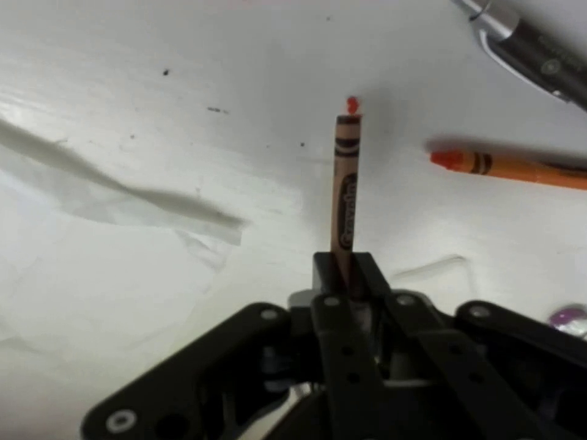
* **the point at (18, 253) depth estimate:** 18.3cm
* **Distance (the point at (0, 364), the point at (57, 287)):** 6.6cm
* **the point at (174, 85) depth estimate:** 15.0cm
